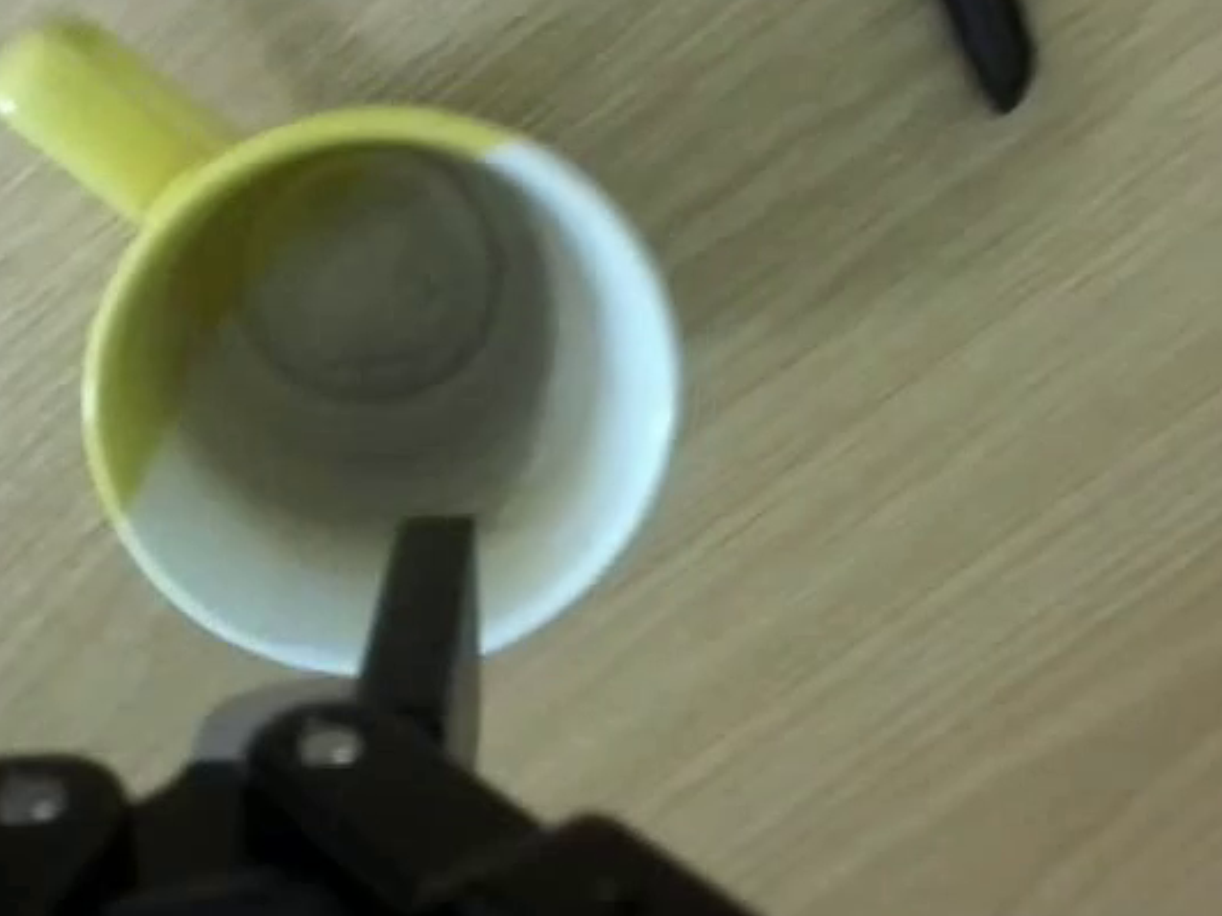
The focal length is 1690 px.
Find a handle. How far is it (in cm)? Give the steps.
Location: (95, 109)
Endpoints: (59, 165), (142, 63)
Apparent size = √((142 - 59)² + (165 - 63)²) = 132 px
Actual size ≈ 2.3 cm
Distance from the camera = focal length · actual size / apparent size = 1690 · 2.3 / 132 = 29.4 cm
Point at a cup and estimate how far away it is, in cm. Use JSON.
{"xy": [383, 350], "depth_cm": 38.2}
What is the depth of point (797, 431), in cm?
41.2
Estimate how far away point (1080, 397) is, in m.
0.42
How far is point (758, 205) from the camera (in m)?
0.39
